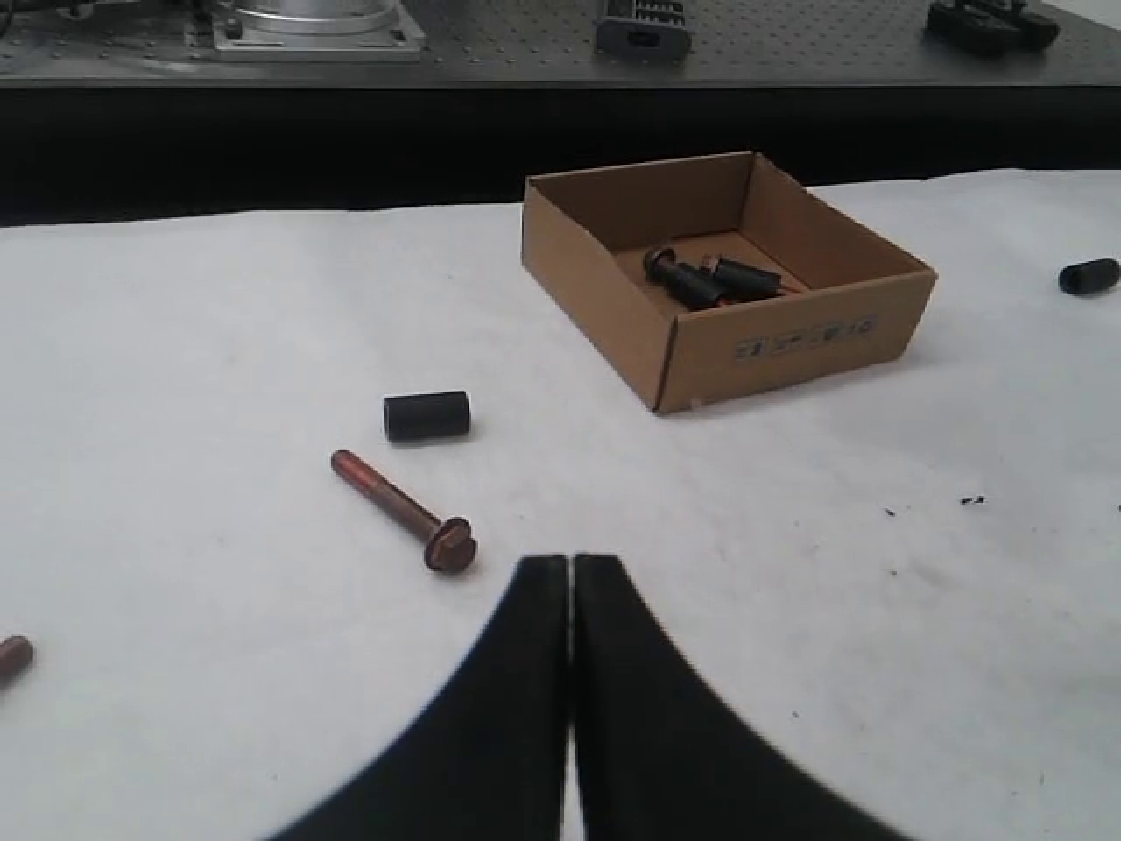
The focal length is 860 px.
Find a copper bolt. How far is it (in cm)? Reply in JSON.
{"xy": [405, 508], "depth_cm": 30.3}
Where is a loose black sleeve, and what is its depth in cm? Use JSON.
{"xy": [430, 416], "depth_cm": 34.3}
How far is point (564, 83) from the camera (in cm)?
56.2
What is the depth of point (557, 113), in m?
0.567
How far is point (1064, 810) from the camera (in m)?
0.250
